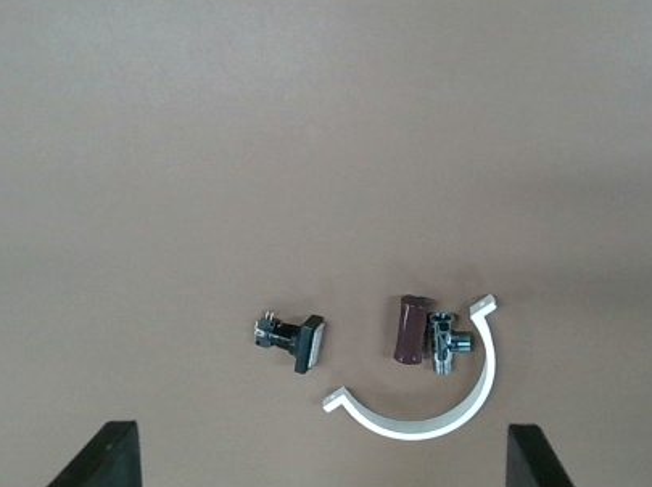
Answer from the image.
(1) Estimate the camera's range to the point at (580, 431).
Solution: 0.62m
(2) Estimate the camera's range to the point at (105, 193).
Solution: 0.62m
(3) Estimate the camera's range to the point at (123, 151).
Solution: 0.61m
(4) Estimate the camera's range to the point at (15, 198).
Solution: 0.63m
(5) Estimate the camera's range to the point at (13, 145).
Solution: 0.62m
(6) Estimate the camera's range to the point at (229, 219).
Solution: 0.61m
